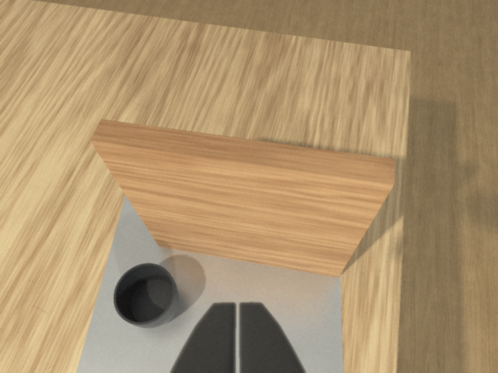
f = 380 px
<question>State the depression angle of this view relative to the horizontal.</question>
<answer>60 deg.</answer>
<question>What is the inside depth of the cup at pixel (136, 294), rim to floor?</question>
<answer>4.0 centimetres.</answer>
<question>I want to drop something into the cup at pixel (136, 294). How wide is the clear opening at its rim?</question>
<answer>5.8 centimetres.</answer>
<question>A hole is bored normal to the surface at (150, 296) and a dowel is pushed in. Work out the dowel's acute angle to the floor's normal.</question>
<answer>0 deg.</answer>
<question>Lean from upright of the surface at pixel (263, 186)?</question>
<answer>0 deg.</answer>
